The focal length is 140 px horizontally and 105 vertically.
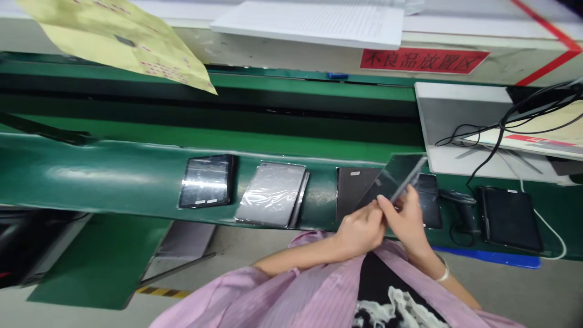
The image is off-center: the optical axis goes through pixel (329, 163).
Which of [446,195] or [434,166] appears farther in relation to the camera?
[434,166]

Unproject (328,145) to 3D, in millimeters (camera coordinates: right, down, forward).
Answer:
(-4, -105, 631)

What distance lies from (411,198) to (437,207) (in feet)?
1.25

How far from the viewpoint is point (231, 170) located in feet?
1.83

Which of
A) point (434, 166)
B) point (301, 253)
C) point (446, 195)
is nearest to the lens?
point (301, 253)

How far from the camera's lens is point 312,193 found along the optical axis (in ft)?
1.77

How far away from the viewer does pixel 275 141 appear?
63.1 centimetres

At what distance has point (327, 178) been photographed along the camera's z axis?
1.842 ft

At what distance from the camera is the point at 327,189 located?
54.3 cm

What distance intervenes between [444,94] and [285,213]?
3.497 feet

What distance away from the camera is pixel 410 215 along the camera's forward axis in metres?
0.23

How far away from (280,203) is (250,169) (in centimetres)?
25.3

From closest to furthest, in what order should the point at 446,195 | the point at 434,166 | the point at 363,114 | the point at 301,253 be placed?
the point at 301,253 → the point at 446,195 → the point at 434,166 → the point at 363,114

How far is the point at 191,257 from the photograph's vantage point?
3.375 feet

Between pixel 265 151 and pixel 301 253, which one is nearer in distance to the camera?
pixel 301 253

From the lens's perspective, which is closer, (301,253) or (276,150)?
(301,253)

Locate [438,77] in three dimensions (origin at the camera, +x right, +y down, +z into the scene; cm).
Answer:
(15.2, -16.0, 20.2)

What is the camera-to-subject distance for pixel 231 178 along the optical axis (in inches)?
21.50

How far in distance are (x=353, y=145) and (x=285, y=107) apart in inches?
16.51

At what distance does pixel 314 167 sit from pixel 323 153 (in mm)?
90

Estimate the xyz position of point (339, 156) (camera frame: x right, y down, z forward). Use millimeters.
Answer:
(41, -41, 600)

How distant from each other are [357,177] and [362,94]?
59.6 cm

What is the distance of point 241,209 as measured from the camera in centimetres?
44.3
